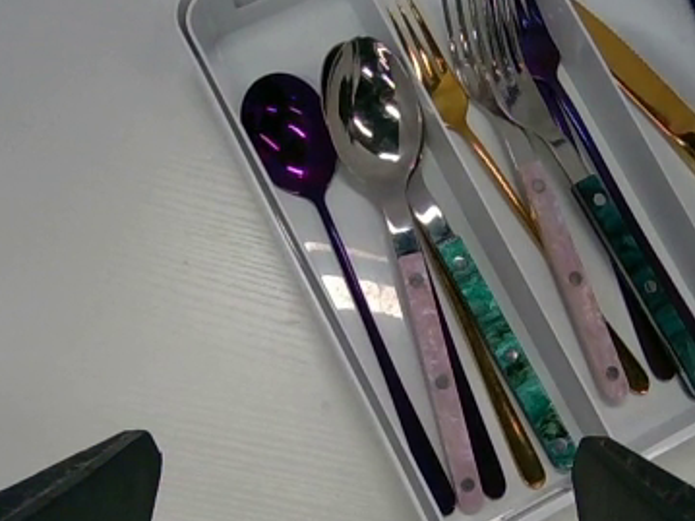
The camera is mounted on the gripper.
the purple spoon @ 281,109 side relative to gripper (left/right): left
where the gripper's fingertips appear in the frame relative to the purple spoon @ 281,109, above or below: below
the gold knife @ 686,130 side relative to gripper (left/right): right
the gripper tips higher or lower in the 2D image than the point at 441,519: higher
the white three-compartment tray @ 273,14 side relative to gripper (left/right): left
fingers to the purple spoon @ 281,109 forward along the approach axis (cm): 21.3
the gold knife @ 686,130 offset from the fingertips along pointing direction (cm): 23.7
